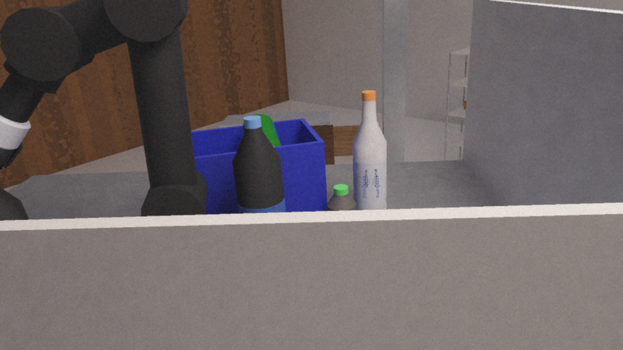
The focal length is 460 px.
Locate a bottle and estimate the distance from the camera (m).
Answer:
(369, 159), 1.009 m

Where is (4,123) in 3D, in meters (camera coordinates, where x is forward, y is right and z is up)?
(0.709, -0.470, 0.079)

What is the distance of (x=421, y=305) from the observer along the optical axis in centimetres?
43.1

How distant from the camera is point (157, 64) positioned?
27.41 inches

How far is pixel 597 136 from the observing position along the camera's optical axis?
2.184 ft

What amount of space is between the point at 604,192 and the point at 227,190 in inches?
25.65

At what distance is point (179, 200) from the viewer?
0.763 meters

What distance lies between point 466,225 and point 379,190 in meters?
0.645

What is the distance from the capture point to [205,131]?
107.8 centimetres

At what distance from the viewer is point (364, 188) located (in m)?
1.039

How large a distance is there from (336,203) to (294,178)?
10.1cm

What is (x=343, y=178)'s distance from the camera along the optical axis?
133.0cm

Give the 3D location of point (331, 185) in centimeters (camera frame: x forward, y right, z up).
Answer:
(128.9, 5.5, -3.0)

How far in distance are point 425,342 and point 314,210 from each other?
0.571 meters

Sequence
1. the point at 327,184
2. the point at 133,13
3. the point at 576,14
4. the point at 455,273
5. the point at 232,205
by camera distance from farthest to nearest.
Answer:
the point at 327,184, the point at 232,205, the point at 576,14, the point at 133,13, the point at 455,273

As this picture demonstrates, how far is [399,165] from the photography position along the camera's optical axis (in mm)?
1400

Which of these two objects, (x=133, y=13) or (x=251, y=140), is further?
(x=251, y=140)

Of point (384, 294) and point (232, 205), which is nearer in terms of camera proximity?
point (384, 294)
